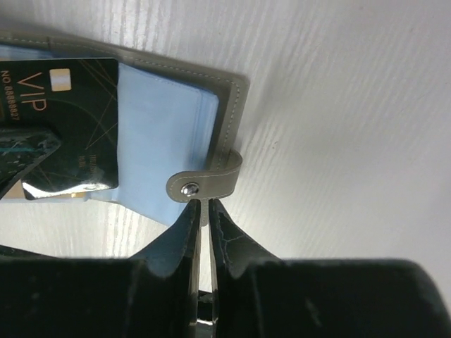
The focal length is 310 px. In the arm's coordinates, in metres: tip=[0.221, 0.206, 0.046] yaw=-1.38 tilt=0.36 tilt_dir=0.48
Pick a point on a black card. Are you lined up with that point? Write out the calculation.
Black card: at (58, 91)
Spot straight below the gripper: (207, 187)
Gap right in the image ≈ -0.073 m
Gap up in the image ≈ 0.049 m
Image right, in the arm's axes = (cos(yaw), sin(yaw)) = (cos(-1.38), sin(-1.38)) = (0.190, -0.982)
Image up, in the arm's axes = (-sin(yaw), cos(yaw)) = (0.982, 0.190)
Move = gap right × image right + gap up × image up = -0.073 × (0.190, -0.982) + 0.049 × (0.982, 0.190) = (0.034, 0.081) m
New position = tip + move = (0.221, 0.206) + (0.034, 0.081) = (0.255, 0.287) m
Distance to move = √(0.034² + 0.081²) = 0.088 m
Lined up (within 0.02 m)? 0.088 ≥ 0.02, so no
